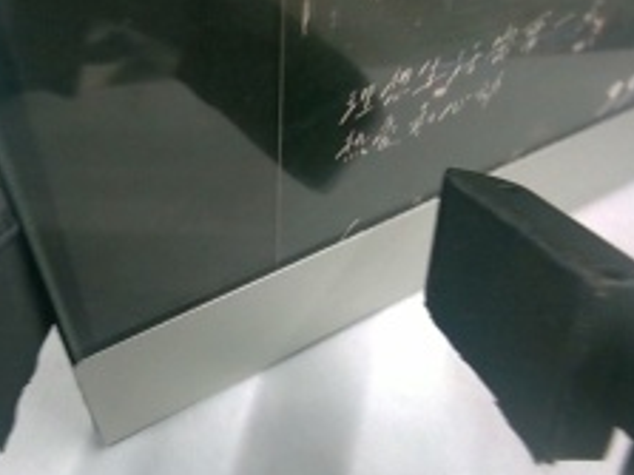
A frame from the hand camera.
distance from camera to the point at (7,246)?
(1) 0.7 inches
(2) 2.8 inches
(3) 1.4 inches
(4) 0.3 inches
2

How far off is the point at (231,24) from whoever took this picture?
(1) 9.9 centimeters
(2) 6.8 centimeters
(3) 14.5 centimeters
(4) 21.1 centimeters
2

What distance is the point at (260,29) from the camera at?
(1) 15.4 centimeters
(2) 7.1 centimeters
2

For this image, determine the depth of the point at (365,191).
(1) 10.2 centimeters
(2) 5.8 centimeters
1

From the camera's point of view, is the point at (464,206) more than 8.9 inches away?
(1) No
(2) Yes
1

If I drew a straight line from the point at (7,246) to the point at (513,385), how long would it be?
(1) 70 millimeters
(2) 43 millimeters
1

